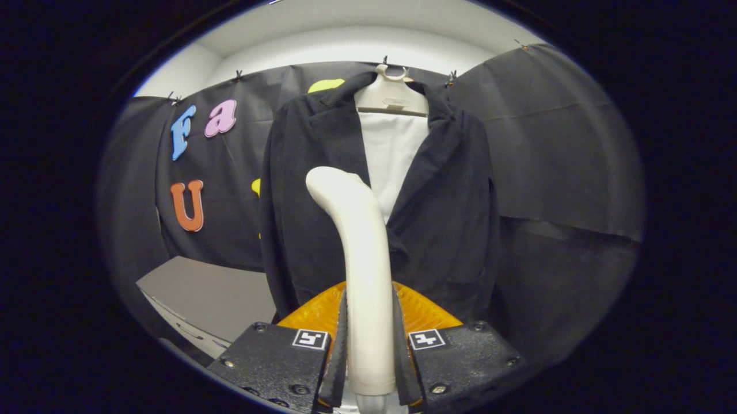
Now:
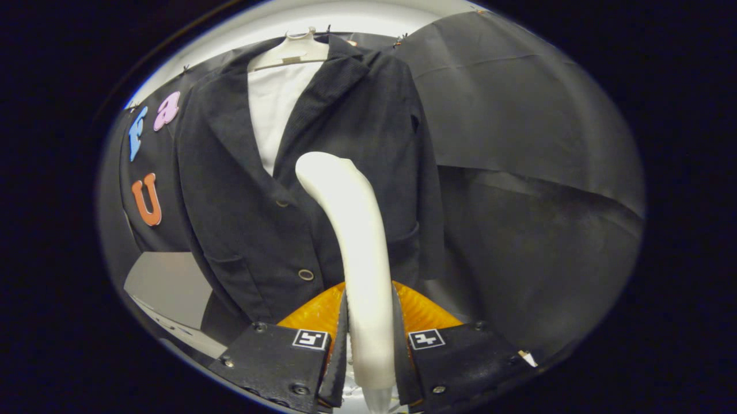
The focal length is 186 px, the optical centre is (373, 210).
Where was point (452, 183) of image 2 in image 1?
[500, 230]
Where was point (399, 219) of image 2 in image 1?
[474, 265]
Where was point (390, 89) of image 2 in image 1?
[477, 156]
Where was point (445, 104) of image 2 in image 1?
[500, 156]
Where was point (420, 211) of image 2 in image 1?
[485, 258]
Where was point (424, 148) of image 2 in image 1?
[494, 206]
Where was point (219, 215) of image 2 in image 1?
[327, 253]
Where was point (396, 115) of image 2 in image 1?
[481, 180]
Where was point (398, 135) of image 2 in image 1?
[481, 198]
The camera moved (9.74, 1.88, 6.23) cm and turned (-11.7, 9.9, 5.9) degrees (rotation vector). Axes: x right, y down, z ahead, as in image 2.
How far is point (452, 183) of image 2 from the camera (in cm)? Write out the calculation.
Same point in image 1: (500, 230)
Lens distortion: too large to triangulate
Estimated depth ≈ 53.3 cm
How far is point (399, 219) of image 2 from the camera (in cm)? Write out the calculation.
Same point in image 1: (474, 265)
Lens distortion: too large to triangulate
Estimated depth ≈ 26.2 cm
